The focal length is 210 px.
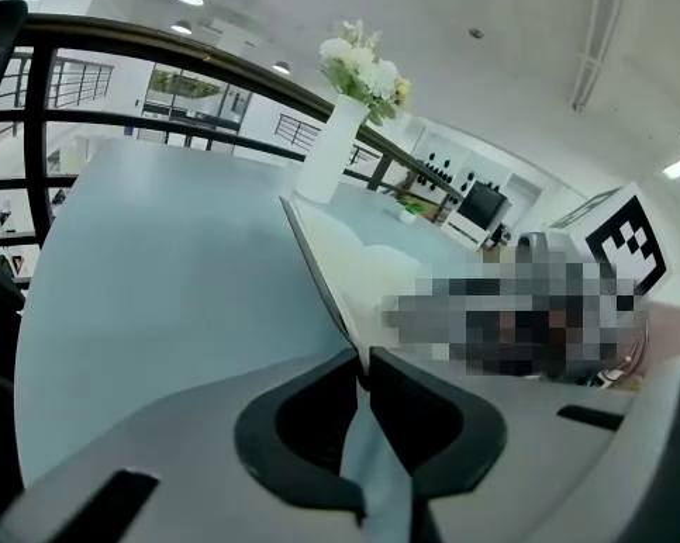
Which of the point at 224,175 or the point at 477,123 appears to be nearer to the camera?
the point at 224,175

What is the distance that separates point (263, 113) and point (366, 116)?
20.838 ft

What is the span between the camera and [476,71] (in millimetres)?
2370

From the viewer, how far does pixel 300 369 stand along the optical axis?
0.087m

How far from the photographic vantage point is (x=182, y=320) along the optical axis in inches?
5.50

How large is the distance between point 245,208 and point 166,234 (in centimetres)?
13.1

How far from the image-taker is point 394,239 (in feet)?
1.606

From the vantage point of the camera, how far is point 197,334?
0.139 meters

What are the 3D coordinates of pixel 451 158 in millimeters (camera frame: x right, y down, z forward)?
(2929, -2972, 4691)

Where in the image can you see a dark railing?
[123, 37]

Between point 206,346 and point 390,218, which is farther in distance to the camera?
point 390,218

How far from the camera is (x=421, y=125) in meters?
4.602

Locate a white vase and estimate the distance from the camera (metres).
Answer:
(325, 156), 0.415 metres

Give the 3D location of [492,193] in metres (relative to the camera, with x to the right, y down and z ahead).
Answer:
(1.505, -0.750, 1.716)

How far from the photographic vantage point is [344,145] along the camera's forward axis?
41.2 cm

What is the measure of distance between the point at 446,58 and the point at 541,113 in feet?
6.813

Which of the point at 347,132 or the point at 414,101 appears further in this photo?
the point at 414,101

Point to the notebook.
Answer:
(382,263)

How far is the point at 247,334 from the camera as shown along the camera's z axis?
0.158 m

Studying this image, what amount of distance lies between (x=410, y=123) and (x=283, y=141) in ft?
12.015
